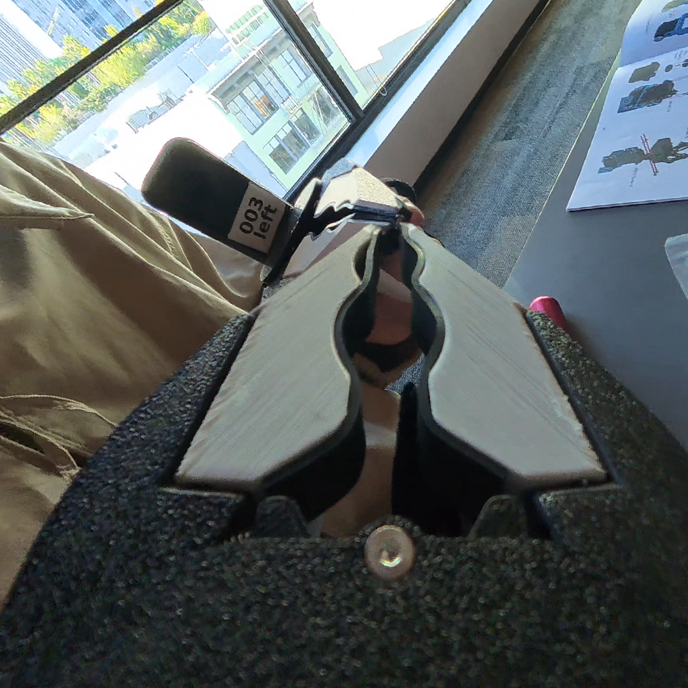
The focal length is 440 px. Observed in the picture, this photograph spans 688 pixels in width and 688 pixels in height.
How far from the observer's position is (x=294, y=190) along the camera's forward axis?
1944mm

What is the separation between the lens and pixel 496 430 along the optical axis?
7.1 centimetres

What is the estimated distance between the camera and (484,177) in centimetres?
174.7

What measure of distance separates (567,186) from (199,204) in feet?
0.972

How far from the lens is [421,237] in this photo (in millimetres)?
118

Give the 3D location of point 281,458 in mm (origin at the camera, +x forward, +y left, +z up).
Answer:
(72, 9, -16)

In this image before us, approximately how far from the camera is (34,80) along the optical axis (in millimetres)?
1426

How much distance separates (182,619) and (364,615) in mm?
19

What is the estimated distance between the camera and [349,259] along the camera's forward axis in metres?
0.112

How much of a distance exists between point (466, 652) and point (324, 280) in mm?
76

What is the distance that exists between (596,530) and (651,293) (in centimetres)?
25.4

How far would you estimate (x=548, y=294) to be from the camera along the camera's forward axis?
297 mm

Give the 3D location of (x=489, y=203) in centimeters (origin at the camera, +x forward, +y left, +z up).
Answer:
(162.3, -58.9, 57.7)

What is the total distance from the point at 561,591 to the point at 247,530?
0.040 meters

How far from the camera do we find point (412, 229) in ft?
0.404

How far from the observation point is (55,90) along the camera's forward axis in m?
1.450

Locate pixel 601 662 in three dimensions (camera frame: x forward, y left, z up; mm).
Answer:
(46, -26, -31)
